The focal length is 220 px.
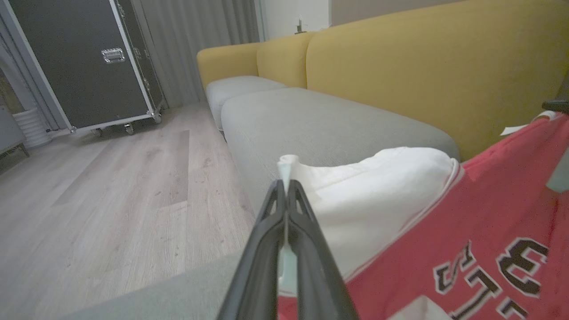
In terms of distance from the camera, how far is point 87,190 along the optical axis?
47.61 inches

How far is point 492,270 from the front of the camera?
0.189 m

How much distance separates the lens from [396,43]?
2.494 ft

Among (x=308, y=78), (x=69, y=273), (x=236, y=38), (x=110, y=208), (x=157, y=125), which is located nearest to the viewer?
(x=69, y=273)

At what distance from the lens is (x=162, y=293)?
0.247 m

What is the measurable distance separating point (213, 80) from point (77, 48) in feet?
3.737

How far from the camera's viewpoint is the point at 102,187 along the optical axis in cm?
122.6

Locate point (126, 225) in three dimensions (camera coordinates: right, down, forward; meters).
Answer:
(-0.680, 0.237, 0.913)

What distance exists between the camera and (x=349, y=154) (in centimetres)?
52.0

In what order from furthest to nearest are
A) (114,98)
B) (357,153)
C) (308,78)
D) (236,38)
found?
(236,38) > (114,98) > (308,78) > (357,153)

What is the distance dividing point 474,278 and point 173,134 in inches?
85.82

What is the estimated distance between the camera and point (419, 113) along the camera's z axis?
0.730 meters

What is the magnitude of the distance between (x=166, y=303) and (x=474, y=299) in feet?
0.979

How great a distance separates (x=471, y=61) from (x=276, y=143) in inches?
22.33

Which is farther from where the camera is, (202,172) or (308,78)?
(308,78)

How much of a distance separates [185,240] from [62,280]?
416mm

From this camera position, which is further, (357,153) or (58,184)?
(58,184)

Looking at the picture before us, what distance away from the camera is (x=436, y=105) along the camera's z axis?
673 millimetres

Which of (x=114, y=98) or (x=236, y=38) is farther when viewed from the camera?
(x=236, y=38)

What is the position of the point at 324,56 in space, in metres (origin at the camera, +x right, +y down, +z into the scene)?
(0.224, -0.634, 1.206)

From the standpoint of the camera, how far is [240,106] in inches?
42.59

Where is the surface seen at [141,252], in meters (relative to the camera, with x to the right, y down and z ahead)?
(-0.521, 0.301, 0.777)

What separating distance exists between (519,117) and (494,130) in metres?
0.075
